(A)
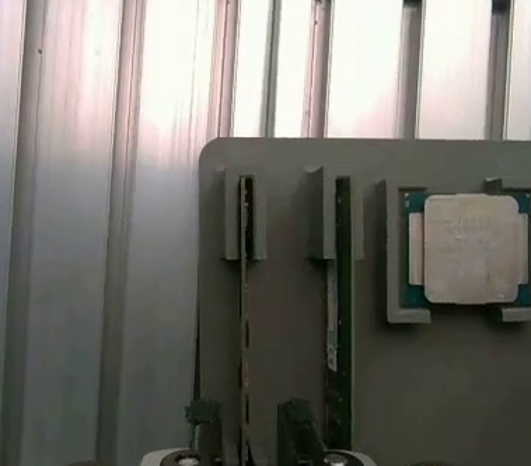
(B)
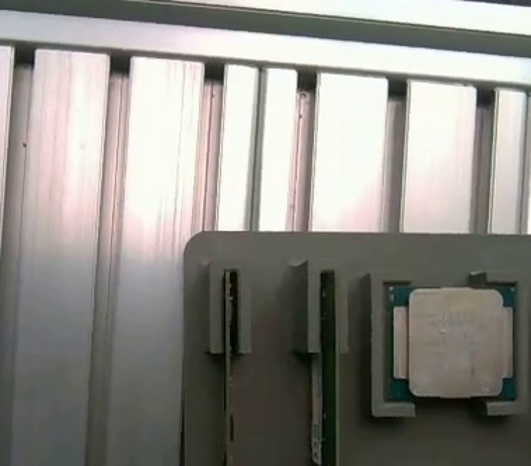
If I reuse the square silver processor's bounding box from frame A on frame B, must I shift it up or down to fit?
down
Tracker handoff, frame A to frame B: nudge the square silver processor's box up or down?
down
